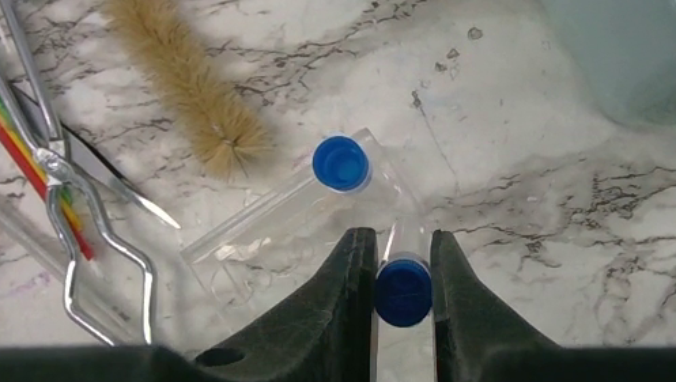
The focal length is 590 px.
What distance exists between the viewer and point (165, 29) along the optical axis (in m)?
0.239

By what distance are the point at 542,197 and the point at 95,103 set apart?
182 millimetres

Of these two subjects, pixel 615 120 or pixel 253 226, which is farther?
pixel 253 226

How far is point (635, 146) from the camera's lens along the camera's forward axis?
0.211 meters

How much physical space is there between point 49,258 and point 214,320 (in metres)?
0.070

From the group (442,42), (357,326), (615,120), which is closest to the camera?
(357,326)

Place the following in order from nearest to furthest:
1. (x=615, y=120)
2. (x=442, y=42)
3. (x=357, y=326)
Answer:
(x=357, y=326), (x=615, y=120), (x=442, y=42)

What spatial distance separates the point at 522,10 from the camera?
0.224 meters

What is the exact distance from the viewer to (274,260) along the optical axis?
9.22 inches

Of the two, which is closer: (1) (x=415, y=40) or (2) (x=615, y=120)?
(2) (x=615, y=120)

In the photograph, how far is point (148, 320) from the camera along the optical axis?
238 mm

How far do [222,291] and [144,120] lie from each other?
2.98 inches

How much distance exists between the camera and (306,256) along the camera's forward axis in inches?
9.14

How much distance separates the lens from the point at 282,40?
0.793ft

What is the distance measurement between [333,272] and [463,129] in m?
0.128

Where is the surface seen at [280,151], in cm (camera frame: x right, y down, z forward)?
(-2.2, -1.6, 23.8)

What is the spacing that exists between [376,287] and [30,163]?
0.177 meters

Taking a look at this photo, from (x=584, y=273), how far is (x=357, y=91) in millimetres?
112

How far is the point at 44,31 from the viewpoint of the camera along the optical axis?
0.262 meters

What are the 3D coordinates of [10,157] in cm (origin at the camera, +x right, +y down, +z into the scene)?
(-13.1, -1.4, 25.9)

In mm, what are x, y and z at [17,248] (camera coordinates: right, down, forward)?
(-126, 22, 255)

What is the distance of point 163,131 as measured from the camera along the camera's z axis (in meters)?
0.248
